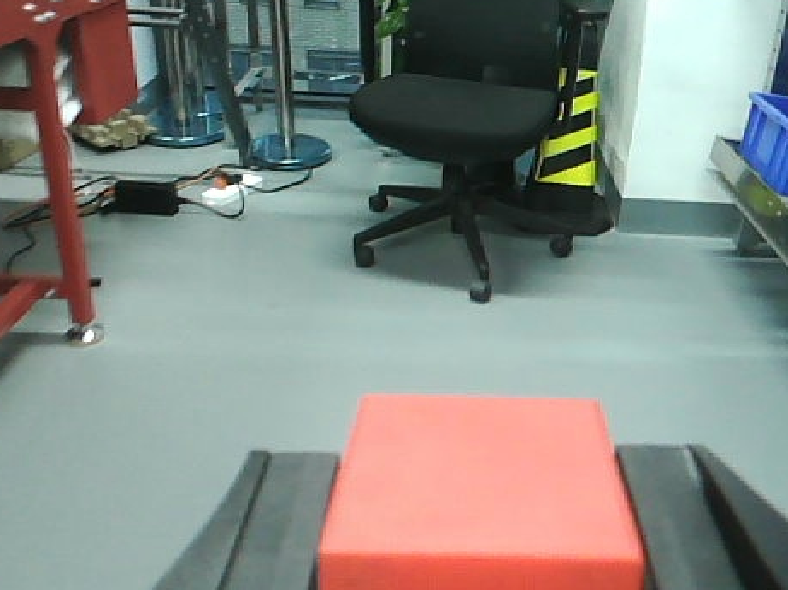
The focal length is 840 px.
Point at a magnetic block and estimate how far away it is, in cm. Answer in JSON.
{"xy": [484, 560], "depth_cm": 8.4}
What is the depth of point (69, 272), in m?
1.87
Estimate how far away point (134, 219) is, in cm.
258.0
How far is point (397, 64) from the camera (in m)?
3.03
